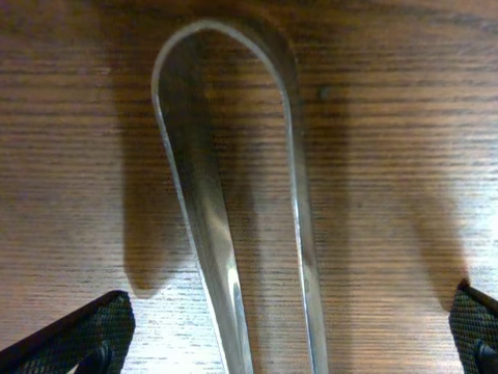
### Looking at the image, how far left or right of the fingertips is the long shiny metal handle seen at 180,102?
Left: 0.9 inches

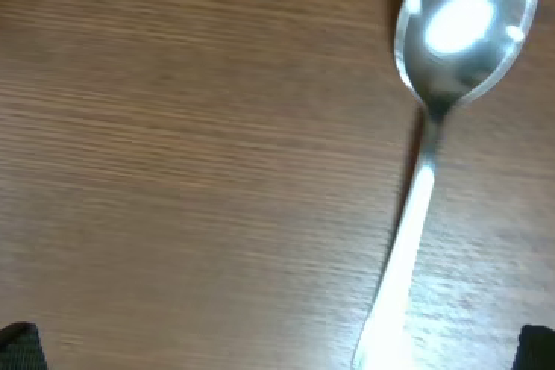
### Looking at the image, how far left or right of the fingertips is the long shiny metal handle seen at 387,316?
Right: 1.9 inches

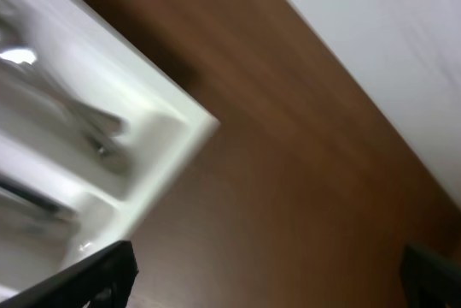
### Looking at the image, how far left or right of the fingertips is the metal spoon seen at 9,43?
Left: 8.8 inches

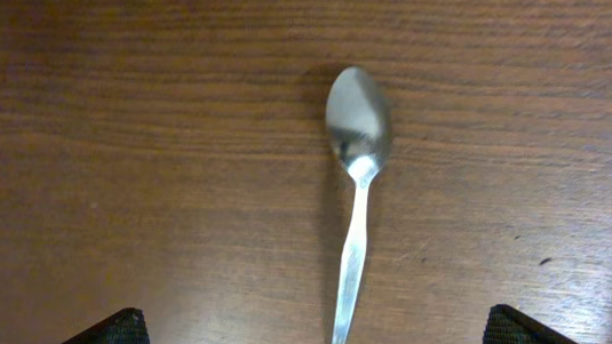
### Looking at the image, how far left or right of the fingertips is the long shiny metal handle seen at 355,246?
Right: 0.6 inches

